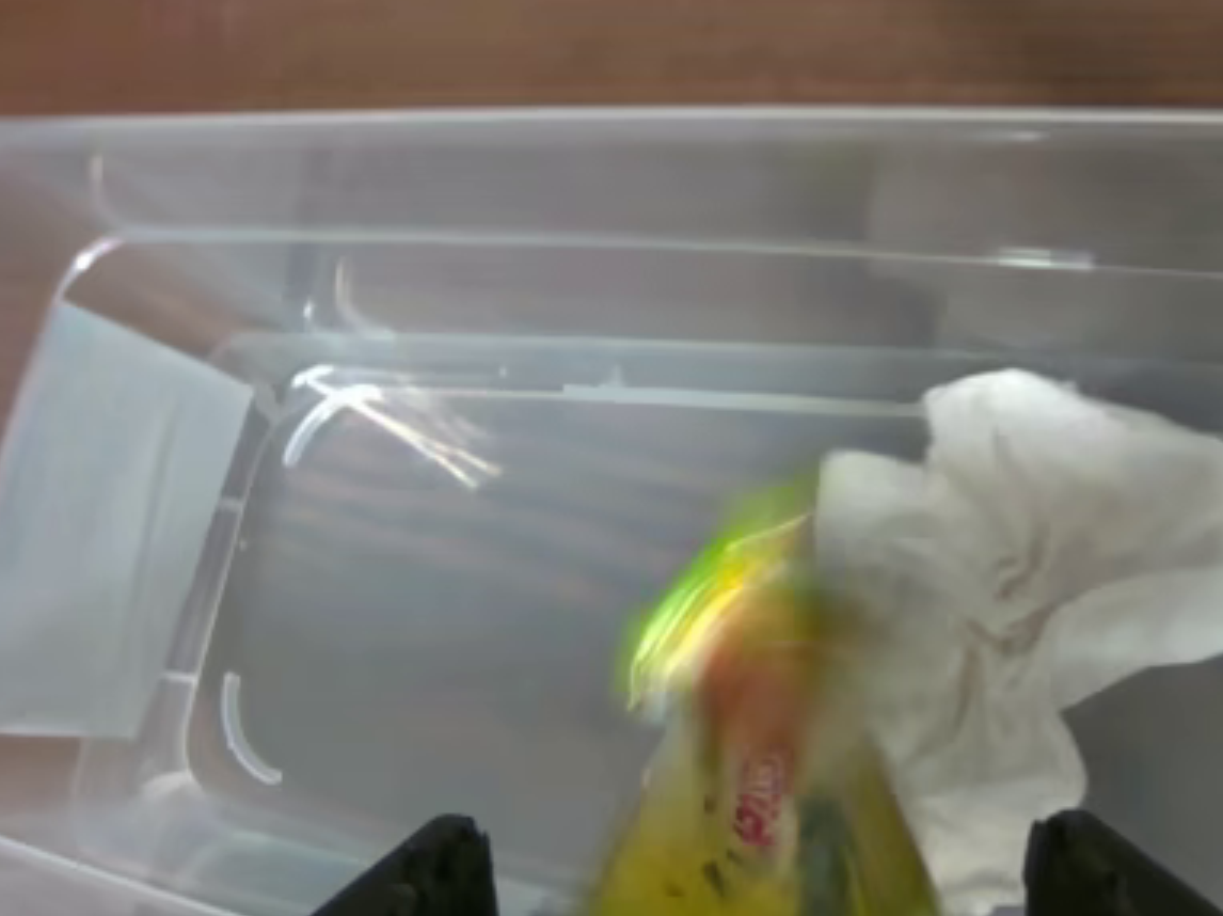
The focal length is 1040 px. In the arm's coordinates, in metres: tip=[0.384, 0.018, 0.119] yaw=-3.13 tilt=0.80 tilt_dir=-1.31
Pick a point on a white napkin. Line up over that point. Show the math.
White napkin: at (1067, 558)
Spot straight below the gripper: (854, 858)
Gap right in the image ~ 0.037 m
Gap up in the image ~ 0.051 m
Image right, in the arm's axes = (cos(yaw), sin(yaw)) = (cos(-3.13), sin(-3.13)) = (-1.000, -0.012)
Image up, in the arm's axes = (-sin(yaw), cos(yaw)) = (0.012, -1.000)
Move = gap right * image right + gap up * image up = 0.037 * (-1.000, -0.012) + 0.051 * (0.012, -1.000) = (-0.036, -0.051) m
New position = tip + move = (0.384, 0.018) + (-0.036, -0.051) = (0.348, -0.033) m
Distance to move = sqrt((-0.036)**2 + (-0.051)**2) = 0.062 m
Lined up already (within 0.02 m)? 0.062 >= 0.02, so no
